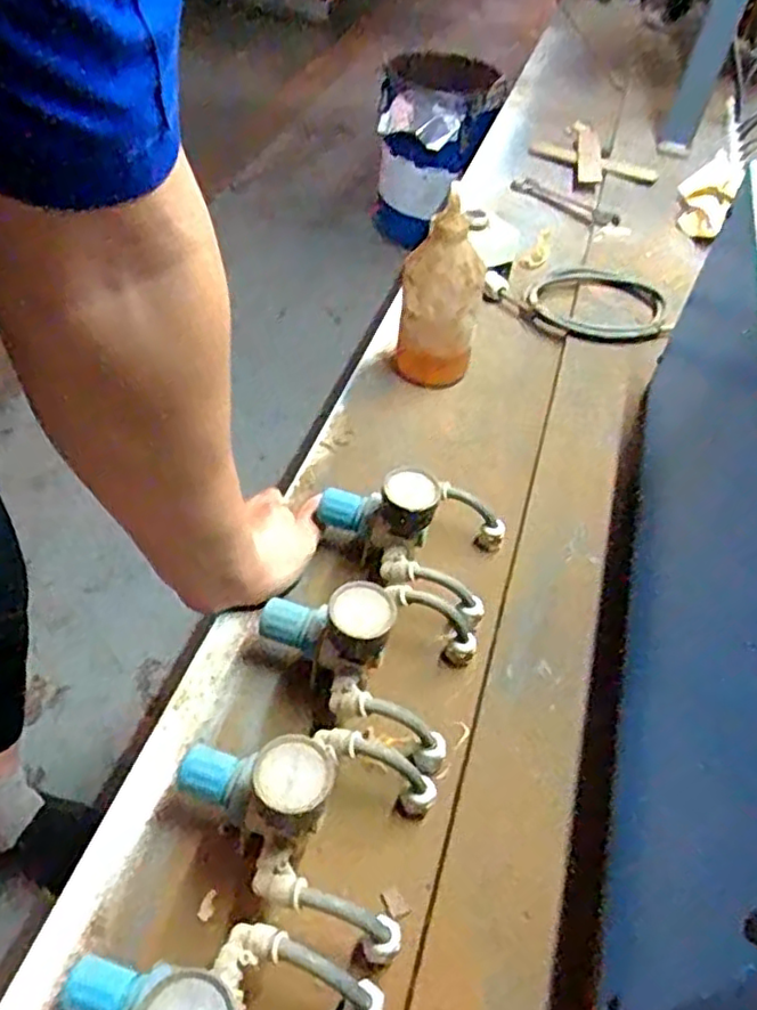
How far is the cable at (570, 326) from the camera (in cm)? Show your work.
Opposite edges: (503, 297), (668, 328)
True size ≈ 18.7 cm
Size in pixels = √((668 − 503)² + (328 − 297)²) = 168 px
Focal length ≈ 730 px
Distance from the camera = focal length × true size / size in pixels = 730 × 18.7 / 168 = 81.3 cm
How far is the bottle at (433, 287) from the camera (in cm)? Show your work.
Opposite edges: (453, 186), (431, 388)
True size ≈ 18.7 cm
Size in pixels = √((453 − 431)² + (388 − 186)²) = 203 px
Distance from the camera = focal length × true size / size in pixels = 730 × 18.7 / 203 = 67.2 cm
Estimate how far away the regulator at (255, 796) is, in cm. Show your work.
Opposite edges: (175, 784), (334, 784)
True size ≈ 8.7 cm
Size in pixels = 334 − 175 = 159 px
Distance from the camera = focal length × true size / size in pixels = 730 × 8.7 / 159 = 39.9 cm
